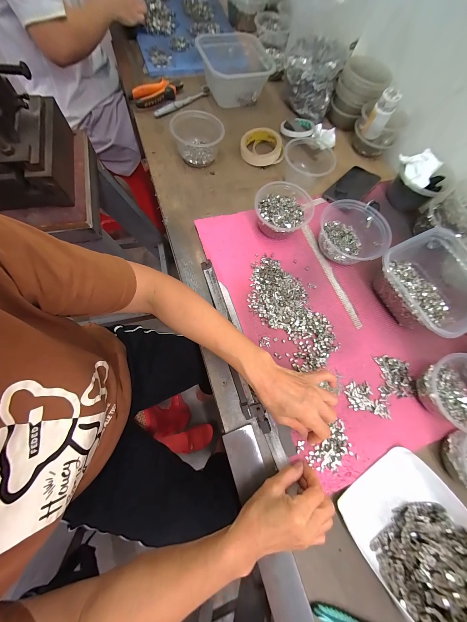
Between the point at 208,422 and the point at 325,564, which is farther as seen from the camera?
the point at 208,422

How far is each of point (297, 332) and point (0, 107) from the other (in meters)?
0.66

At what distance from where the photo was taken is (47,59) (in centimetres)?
57.6

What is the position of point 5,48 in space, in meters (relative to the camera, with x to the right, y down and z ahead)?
(-0.615, -0.708, 0.574)

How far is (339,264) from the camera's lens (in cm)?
44.4

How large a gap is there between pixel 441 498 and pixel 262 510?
27.4 centimetres

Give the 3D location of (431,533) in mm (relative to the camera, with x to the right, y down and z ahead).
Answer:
(274, 309, 300)

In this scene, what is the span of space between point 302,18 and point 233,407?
0.84m

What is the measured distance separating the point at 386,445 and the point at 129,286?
0.46 meters

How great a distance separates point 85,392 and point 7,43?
37.49 inches

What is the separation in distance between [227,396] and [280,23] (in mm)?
1061

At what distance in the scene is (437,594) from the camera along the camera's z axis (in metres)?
0.27

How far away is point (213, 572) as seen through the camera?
0.802 feet

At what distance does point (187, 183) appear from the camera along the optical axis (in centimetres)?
48.3

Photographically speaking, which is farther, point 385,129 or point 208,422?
point 208,422

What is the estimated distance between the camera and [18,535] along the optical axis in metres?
0.20

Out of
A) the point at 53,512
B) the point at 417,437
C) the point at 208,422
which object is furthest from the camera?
the point at 208,422

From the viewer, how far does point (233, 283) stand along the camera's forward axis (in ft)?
1.35

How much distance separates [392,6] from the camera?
48.4 cm

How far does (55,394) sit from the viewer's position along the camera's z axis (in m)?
0.23

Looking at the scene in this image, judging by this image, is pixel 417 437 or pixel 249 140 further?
pixel 249 140

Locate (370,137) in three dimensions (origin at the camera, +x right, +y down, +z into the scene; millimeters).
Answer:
(338, -429, 537)

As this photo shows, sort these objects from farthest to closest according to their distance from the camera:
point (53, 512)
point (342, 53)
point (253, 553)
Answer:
point (342, 53)
point (253, 553)
point (53, 512)
